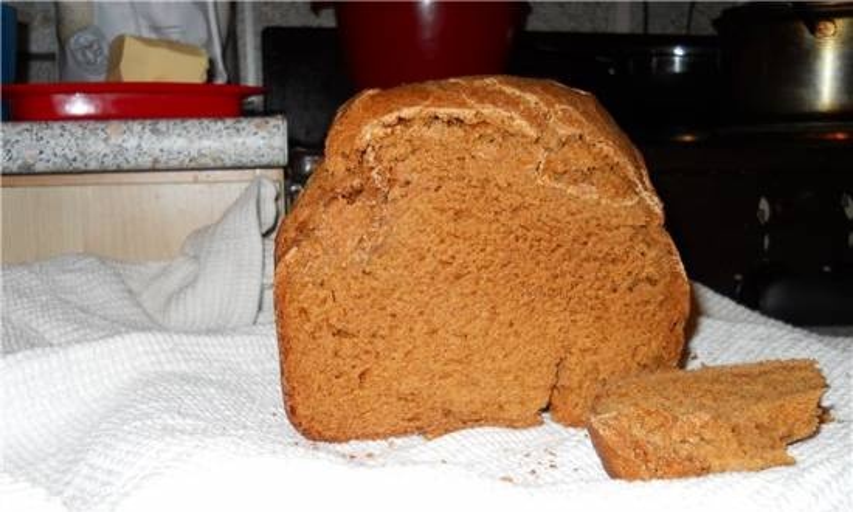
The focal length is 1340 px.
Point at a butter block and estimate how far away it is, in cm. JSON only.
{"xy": [155, 61], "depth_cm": 114.5}
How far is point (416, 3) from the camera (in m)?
1.213
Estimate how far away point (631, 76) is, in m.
1.432
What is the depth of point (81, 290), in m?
1.014
